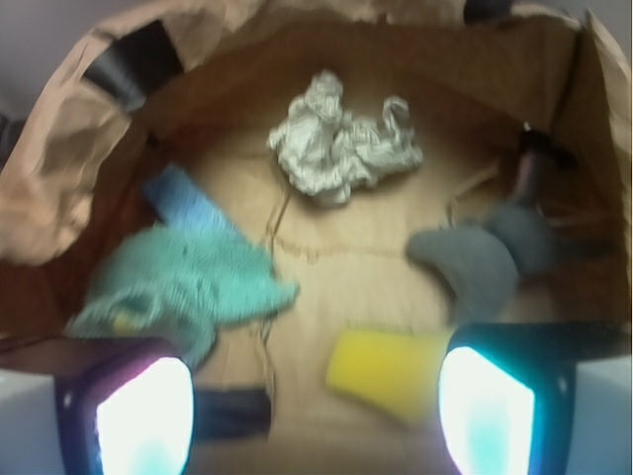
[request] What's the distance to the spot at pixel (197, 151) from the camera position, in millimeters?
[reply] about 199 millimeters
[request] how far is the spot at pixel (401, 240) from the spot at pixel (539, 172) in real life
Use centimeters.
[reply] about 7.5 centimeters
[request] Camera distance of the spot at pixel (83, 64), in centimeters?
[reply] about 11.1 centimeters
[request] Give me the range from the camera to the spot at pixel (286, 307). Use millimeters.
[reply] about 179 millimeters
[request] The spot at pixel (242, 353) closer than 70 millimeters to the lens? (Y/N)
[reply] N
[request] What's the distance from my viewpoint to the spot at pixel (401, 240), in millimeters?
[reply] about 184 millimeters
